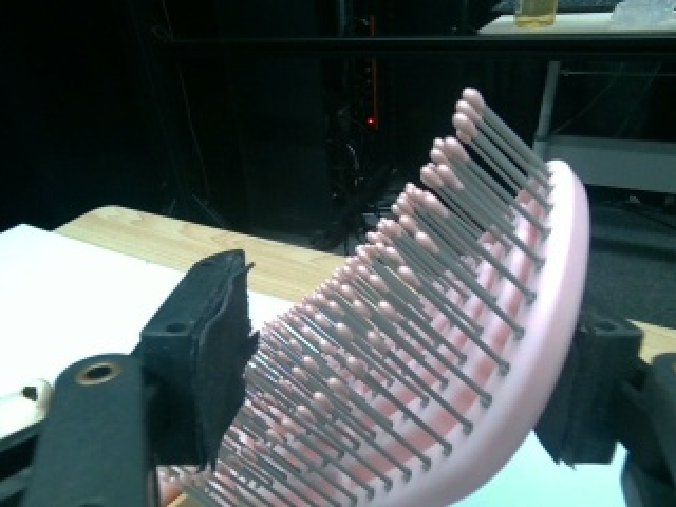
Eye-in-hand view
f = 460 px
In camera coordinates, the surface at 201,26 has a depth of 1.273 m.
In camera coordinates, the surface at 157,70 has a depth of 1.201 m.
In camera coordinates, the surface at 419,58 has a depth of 0.913 m.
